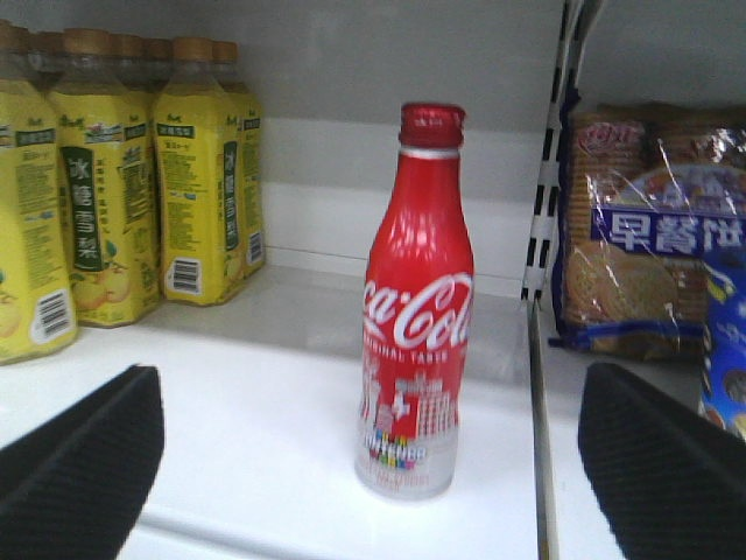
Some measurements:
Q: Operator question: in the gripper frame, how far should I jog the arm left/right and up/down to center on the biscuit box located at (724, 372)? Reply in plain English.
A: The gripper should go 190 millimetres right and 98 millimetres down.
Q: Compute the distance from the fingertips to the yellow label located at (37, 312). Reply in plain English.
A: I'd put it at 340 millimetres.
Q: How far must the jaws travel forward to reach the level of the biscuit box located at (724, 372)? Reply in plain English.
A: 166 millimetres more.
